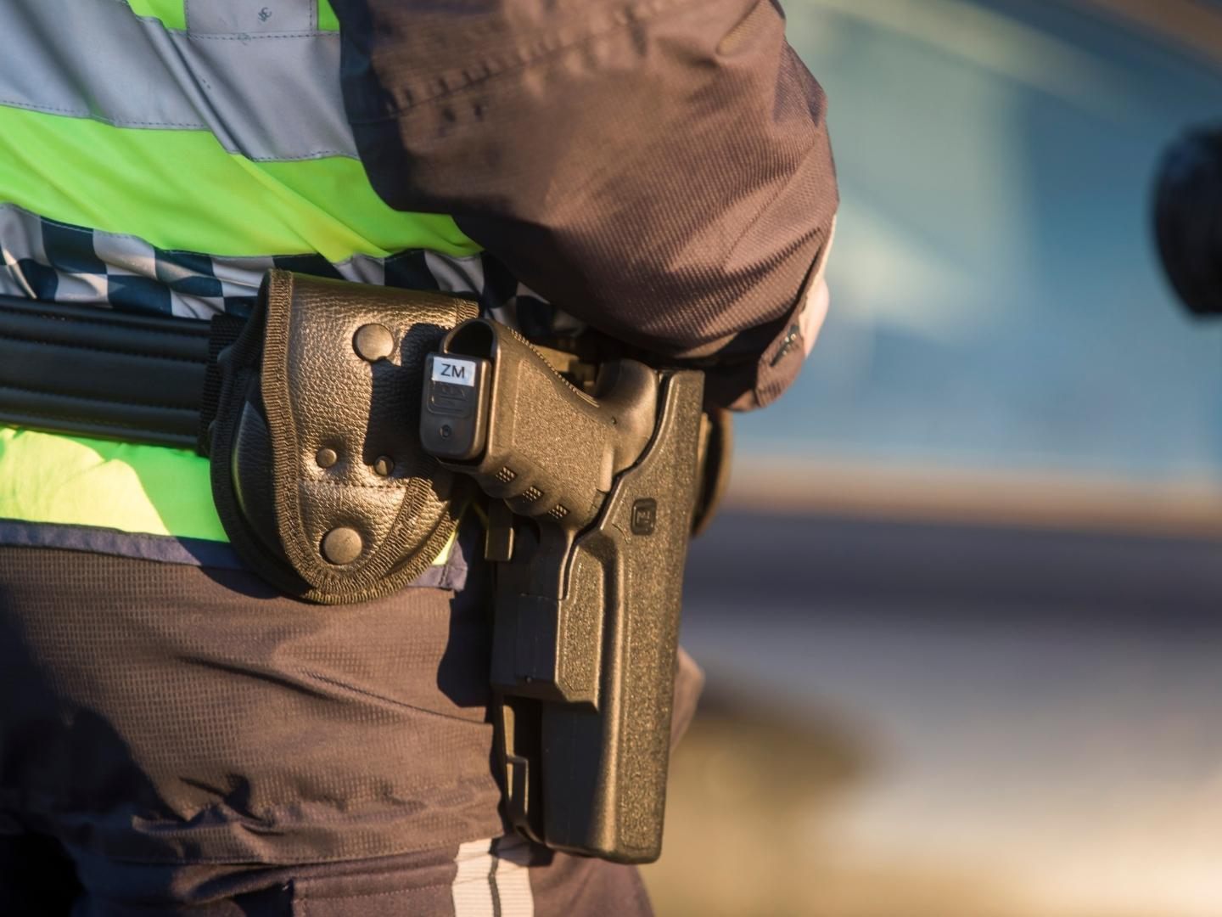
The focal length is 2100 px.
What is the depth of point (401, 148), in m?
0.783
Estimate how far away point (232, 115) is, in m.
0.830
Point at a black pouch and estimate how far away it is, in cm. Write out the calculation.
Pixel: (333, 436)
Edges: (330, 603), (335, 280)
Size in the image = √((335 - 330)² + (603 - 280)²) = 323 px
Real size ≈ 12.7 cm
Depth = focal length × real size / size in the image = 2100 × 12.7 / 323 = 82.6 cm
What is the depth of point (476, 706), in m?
0.883
